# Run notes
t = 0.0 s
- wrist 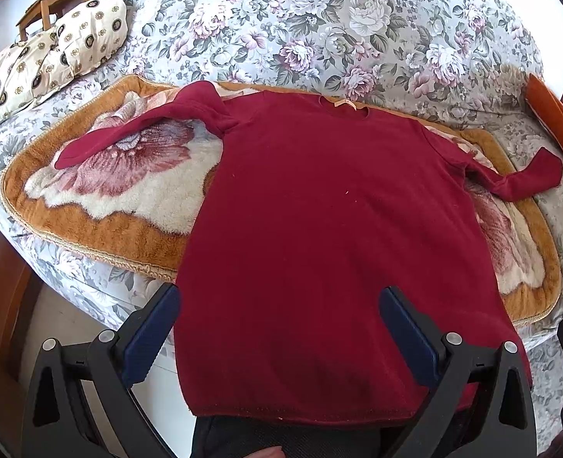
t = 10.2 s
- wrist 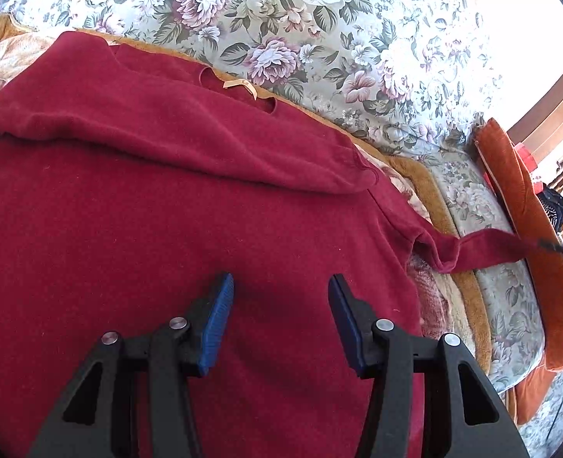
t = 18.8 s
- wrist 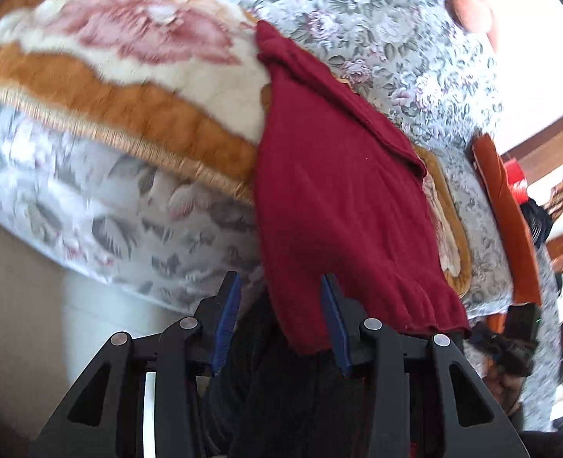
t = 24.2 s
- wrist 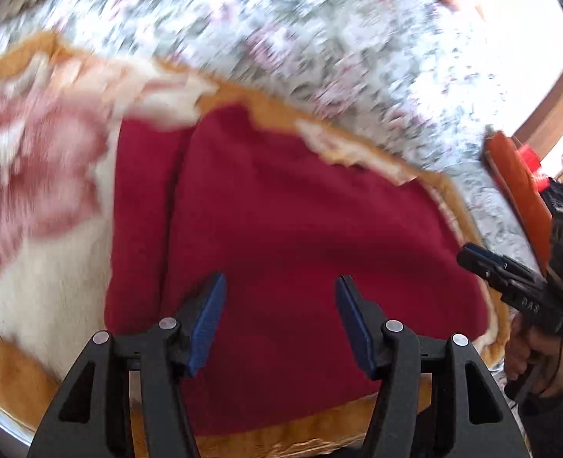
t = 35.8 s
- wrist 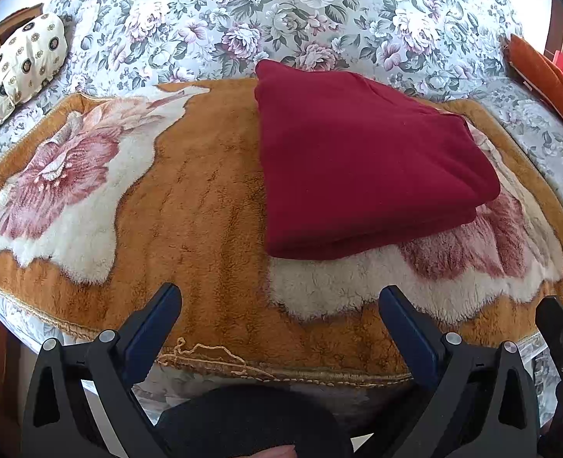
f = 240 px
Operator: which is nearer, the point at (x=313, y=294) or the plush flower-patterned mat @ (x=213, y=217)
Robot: point at (x=313, y=294)
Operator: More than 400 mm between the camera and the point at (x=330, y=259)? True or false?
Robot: False
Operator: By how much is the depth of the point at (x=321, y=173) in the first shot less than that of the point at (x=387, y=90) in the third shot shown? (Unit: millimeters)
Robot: 261
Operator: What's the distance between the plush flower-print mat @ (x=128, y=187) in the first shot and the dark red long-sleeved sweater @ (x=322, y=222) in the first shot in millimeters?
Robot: 244
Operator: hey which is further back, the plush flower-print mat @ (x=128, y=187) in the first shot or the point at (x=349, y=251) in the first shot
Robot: plush flower-print mat @ (x=128, y=187) in the first shot
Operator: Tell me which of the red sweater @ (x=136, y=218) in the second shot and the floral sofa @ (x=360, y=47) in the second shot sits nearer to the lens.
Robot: red sweater
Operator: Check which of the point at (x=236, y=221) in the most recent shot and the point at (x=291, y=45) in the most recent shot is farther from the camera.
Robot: point at (x=291, y=45) in the most recent shot
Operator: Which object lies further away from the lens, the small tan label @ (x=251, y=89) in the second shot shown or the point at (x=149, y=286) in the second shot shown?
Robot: small tan label @ (x=251, y=89) in the second shot shown
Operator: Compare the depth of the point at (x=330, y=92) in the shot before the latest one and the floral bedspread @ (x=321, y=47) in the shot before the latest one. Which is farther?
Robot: point at (x=330, y=92) in the shot before the latest one
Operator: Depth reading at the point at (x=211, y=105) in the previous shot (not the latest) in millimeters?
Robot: 265
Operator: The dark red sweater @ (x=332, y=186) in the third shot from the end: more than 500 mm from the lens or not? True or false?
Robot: False
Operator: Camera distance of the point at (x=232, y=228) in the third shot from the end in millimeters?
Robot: 204
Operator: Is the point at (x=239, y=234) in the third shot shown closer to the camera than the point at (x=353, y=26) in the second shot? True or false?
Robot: True
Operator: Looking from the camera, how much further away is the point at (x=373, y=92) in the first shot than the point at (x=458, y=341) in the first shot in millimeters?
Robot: 409
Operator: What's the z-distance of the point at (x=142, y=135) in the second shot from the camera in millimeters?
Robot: 129
